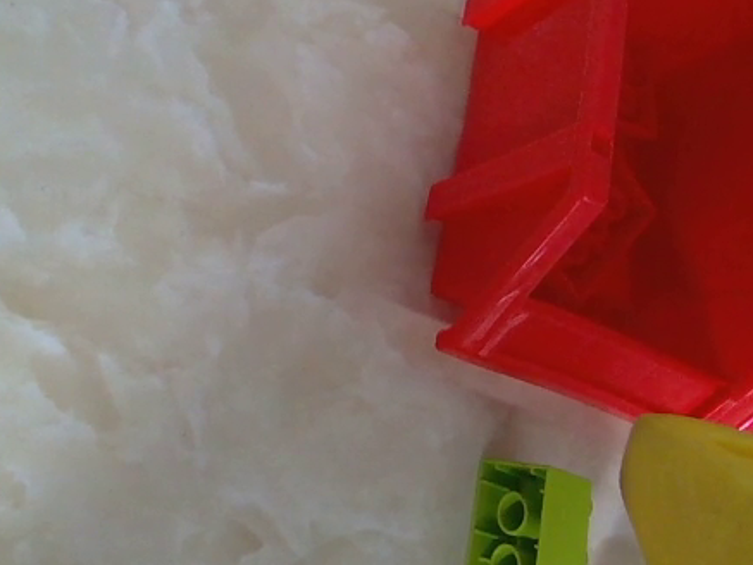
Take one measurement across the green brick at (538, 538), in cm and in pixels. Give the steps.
True size ≈ 3.7 cm
Opposite edges: (470, 531), (586, 544)
Size in pixels = √((586 − 470)² + (544 − 531)²) = 117 px
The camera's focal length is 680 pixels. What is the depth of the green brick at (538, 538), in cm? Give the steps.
Depth = focal length × true size / size in pixels = 680 × 3.7 / 117 = 21.5 cm
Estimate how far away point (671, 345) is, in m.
0.26
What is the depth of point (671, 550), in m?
0.08
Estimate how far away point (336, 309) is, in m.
0.23
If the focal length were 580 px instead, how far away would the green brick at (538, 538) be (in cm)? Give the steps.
Depth = focal length × true size / size in pixels = 580 × 3.7 / 117 = 18.3 cm
